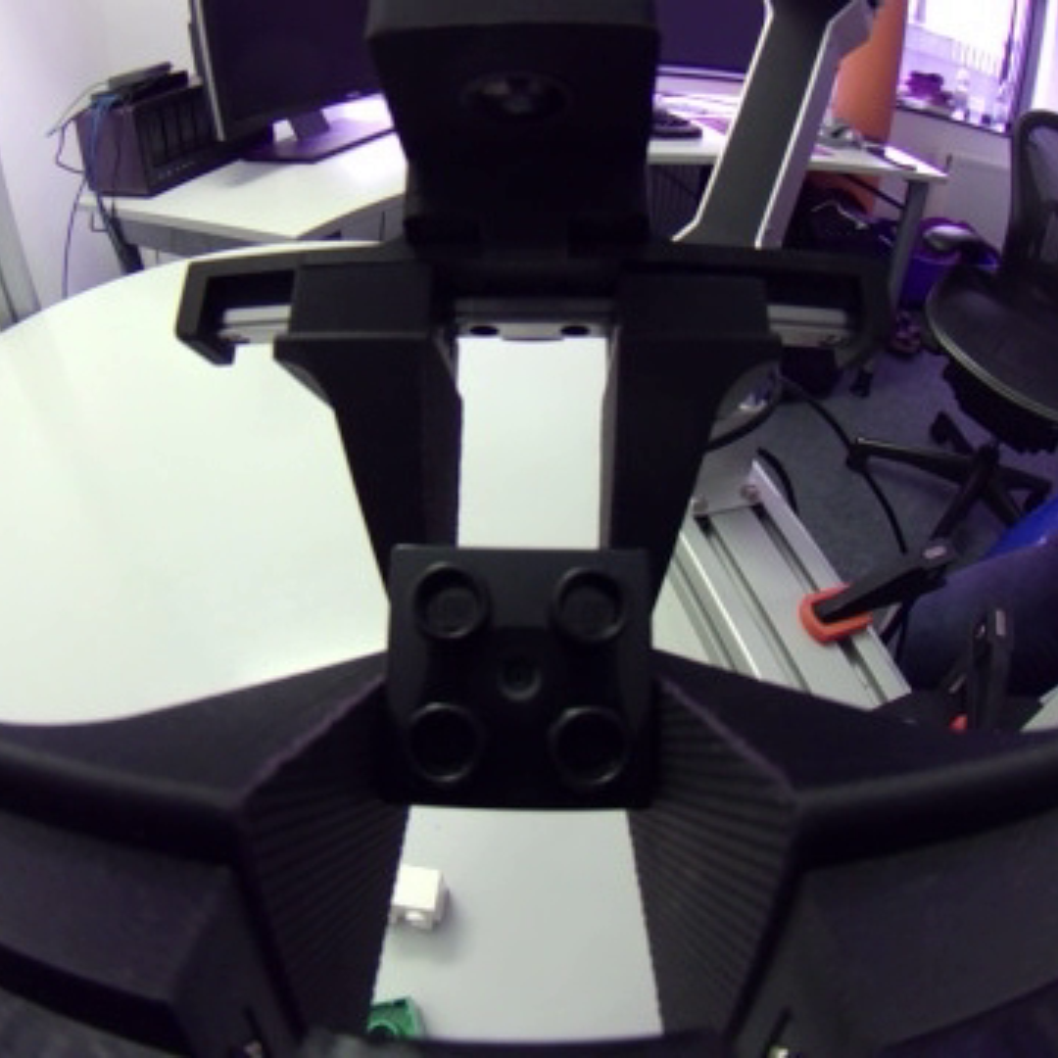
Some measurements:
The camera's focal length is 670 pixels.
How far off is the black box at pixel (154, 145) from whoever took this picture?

0.996 meters

